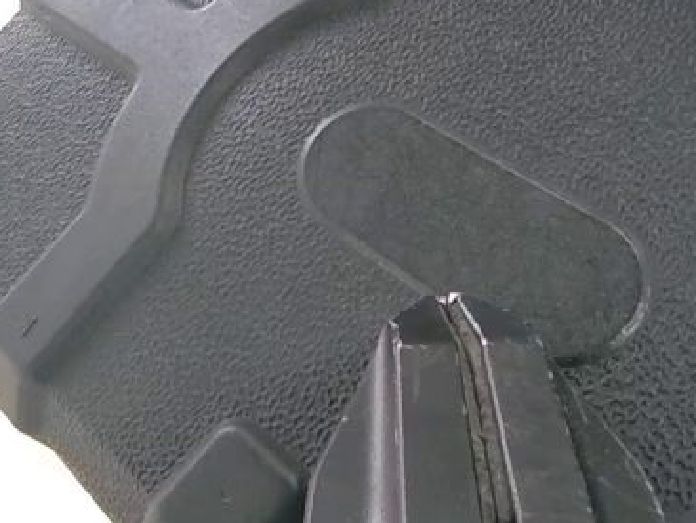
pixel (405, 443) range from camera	6.4 cm.
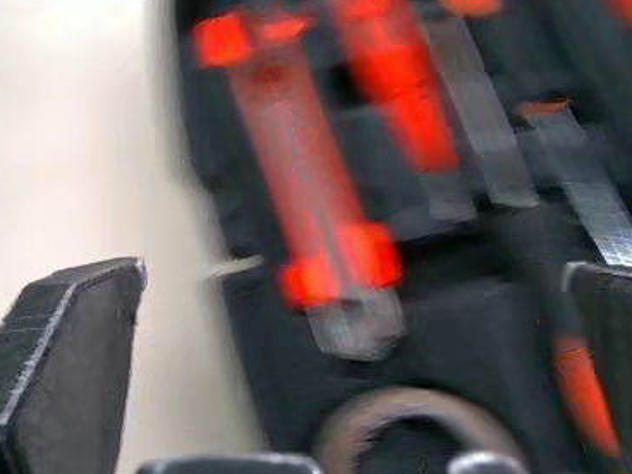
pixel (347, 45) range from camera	24.7 cm.
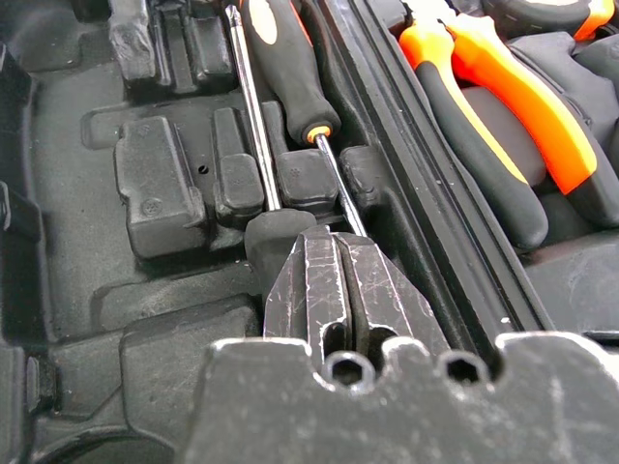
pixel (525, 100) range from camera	14.6 cm.
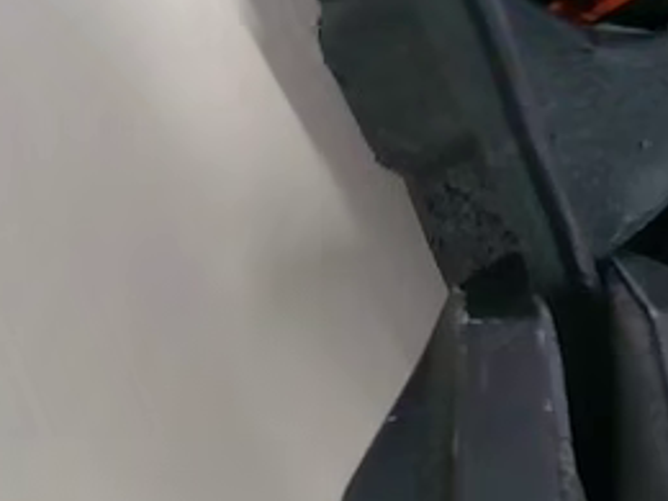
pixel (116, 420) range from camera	10.5 cm.
